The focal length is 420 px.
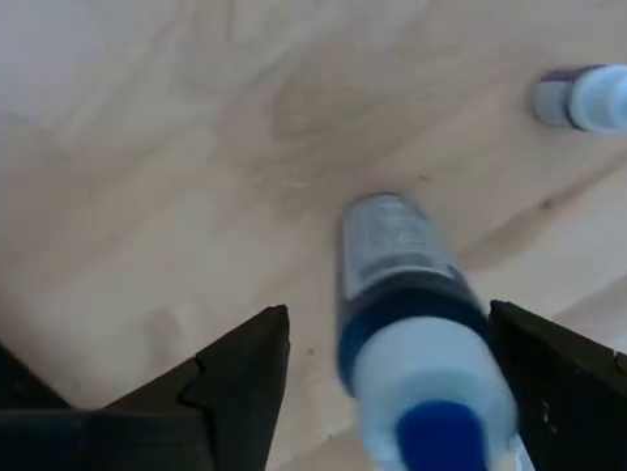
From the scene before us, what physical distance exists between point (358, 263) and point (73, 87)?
0.12 meters

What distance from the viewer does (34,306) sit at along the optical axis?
174 mm

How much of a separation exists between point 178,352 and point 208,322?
0.02m

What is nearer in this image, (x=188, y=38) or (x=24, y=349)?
(x=188, y=38)

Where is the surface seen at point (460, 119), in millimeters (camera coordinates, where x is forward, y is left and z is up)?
(148, -53, 41)

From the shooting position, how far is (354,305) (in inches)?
3.58

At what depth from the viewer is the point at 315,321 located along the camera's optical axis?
174 millimetres

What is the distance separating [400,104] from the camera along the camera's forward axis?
147mm

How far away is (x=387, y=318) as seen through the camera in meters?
0.08

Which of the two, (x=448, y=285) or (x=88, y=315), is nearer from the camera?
(x=448, y=285)

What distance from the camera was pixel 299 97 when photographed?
0.15 meters

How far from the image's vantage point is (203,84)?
0.15 meters

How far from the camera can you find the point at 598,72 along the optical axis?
0.363ft

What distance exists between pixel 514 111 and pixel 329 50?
6.9 cm

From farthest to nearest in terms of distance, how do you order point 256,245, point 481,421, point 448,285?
point 256,245 → point 448,285 → point 481,421

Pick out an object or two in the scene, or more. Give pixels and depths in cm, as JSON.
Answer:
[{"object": "small whitish-capped bottle", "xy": [604, 100], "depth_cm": 10.7}]

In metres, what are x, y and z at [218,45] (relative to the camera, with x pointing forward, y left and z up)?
(0.143, 0.031, 0.063)

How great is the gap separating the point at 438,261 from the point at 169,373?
6.5 centimetres
